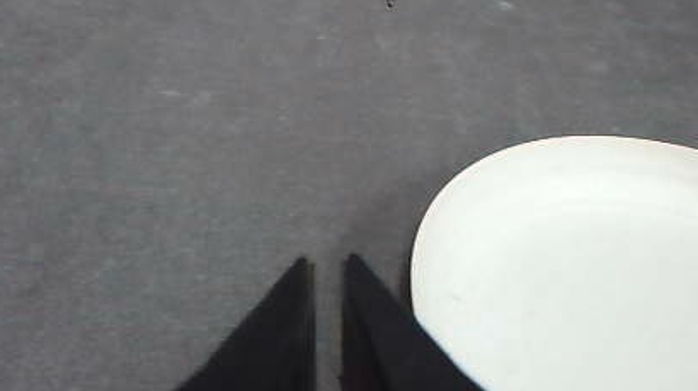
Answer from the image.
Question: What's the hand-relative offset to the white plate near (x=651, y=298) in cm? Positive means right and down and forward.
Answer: (+12.0, +10.3, +14.2)

